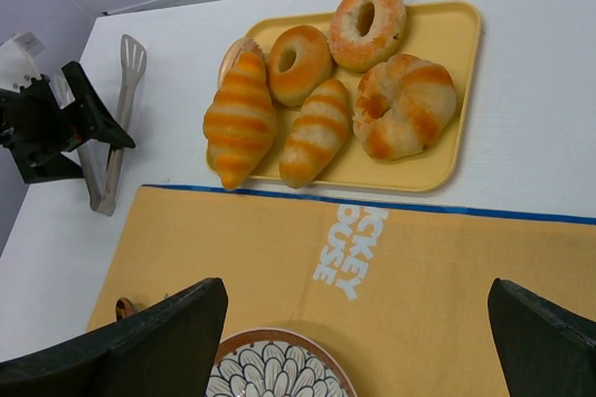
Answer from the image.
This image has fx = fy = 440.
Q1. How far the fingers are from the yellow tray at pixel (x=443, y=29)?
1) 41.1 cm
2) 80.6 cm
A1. 1) 41.1 cm

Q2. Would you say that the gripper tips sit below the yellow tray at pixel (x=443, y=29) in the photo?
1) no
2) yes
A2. 2) yes

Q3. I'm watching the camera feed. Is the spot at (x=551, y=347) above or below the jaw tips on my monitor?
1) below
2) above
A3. 1) below

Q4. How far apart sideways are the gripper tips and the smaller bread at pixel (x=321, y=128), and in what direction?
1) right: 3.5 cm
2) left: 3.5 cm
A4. 2) left: 3.5 cm

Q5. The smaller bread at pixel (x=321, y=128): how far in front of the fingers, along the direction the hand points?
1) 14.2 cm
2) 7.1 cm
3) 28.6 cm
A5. 3) 28.6 cm

